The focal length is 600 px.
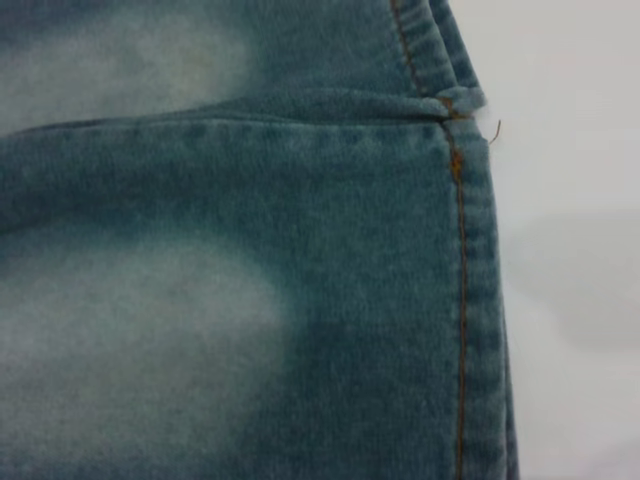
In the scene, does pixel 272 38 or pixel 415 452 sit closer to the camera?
pixel 415 452

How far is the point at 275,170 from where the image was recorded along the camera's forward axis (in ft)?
0.78

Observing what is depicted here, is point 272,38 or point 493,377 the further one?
point 272,38

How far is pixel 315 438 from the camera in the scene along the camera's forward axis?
213 mm

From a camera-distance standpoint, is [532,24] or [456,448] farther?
[532,24]

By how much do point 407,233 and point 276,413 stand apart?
83mm

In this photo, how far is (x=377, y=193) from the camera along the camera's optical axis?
0.24m

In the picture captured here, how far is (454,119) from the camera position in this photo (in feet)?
0.78

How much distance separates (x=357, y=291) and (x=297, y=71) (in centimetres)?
11.1

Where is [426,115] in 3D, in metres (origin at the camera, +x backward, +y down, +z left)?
(-0.236, -0.049, -0.039)

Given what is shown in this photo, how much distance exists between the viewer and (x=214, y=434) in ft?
0.72

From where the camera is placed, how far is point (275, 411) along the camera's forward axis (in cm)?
21.9

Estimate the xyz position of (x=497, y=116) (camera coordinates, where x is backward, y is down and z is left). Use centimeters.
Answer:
(-25.3, -5.2, -7.1)

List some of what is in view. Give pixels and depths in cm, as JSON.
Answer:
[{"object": "hem", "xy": [471, 299], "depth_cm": 22.0}, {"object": "table", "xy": [570, 250], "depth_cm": 22.6}]

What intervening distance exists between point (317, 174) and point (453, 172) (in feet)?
0.17

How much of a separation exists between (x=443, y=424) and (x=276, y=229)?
97mm

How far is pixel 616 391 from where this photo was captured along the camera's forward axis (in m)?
0.20

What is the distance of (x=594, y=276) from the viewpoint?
8.69 inches
